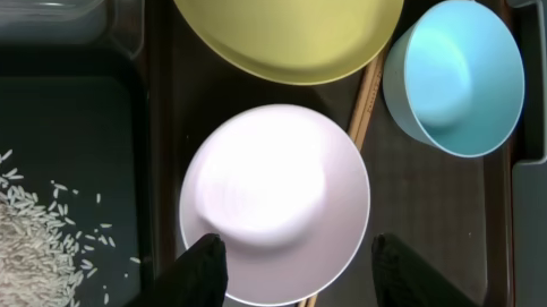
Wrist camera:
Prompt: Going 7 inches along the direction the fingers point: short of the light blue bowl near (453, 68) still?
Response: Yes

Prompt: State whether the black tray near (60, 96) appears left or right of the gripper. Answer in a sentence.
Response: To center on the black tray near (60, 96), the arm must translate left.

Prompt: I'm aiming for the light blue bowl: left or right from here? Answer in a sentence.
Response: With respect to the fingers, the light blue bowl is located on the right.

Prompt: How far is the black tray near (60, 96) in front of your fingers, counting only the direction they point? (in inches) Answer in a sentence.
Response: For the fingertips to be even with the black tray near (60, 96), the arm must advance 5.3 inches.

